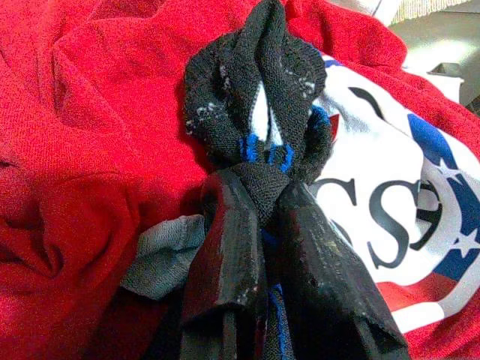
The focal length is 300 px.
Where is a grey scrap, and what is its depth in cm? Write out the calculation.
Location: (162, 259)
Opposite edges: (146, 297), (180, 216)
Size in pixels = sqrt((180 - 146)^2 + (297 - 216)^2) = 88 px
Physical size: about 2.7 cm
Distance = focal length * physical size / size in pixels = 300 * 2.7 / 88 = 9.2 cm
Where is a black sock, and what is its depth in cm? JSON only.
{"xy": [255, 90], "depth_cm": 9.9}
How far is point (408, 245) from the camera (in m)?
0.11
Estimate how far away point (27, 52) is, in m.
0.14
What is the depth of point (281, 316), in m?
0.07
